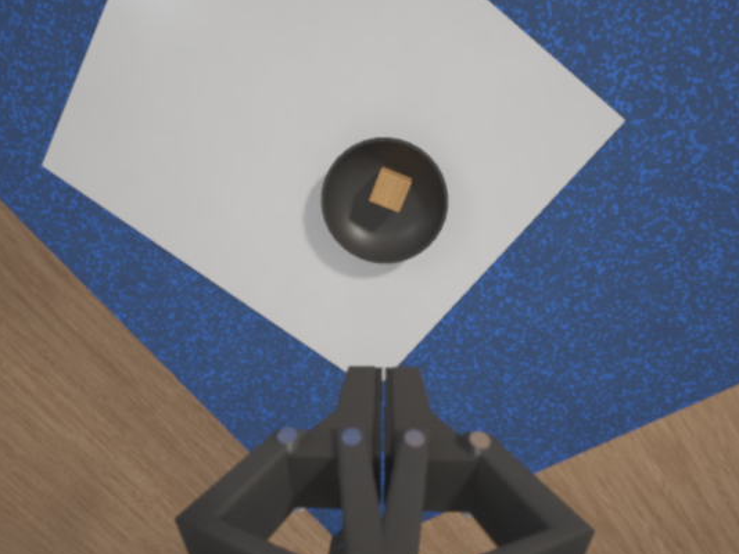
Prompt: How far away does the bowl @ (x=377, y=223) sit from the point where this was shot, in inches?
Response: 14 in.

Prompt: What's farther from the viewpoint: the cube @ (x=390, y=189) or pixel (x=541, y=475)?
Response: Pixel (x=541, y=475) is further away.

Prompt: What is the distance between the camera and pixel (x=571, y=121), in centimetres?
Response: About 32 cm.

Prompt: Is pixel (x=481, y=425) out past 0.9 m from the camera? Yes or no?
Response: no

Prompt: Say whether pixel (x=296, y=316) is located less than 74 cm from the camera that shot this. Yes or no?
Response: yes

